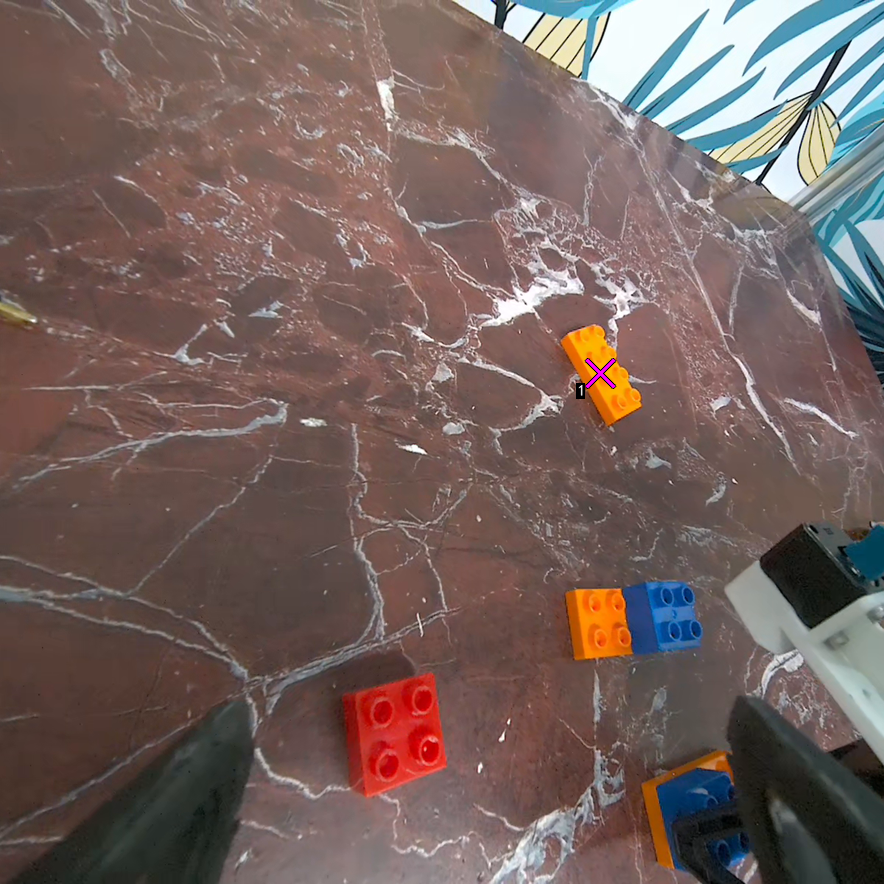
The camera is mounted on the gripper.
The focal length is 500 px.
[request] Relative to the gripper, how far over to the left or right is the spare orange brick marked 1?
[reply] 3.1 in right, roughly.
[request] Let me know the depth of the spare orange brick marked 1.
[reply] Looks like 13.2 in.
